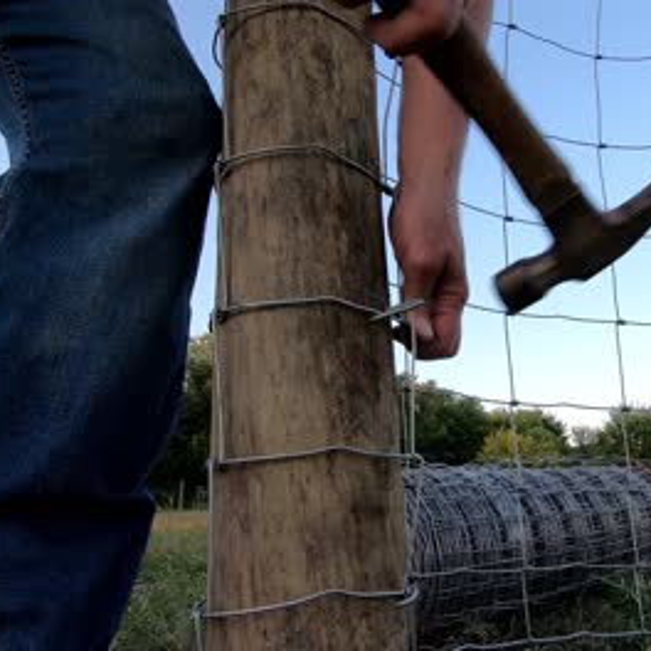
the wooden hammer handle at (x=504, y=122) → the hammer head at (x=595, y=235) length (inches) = 3.5
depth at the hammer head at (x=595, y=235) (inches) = 25.1
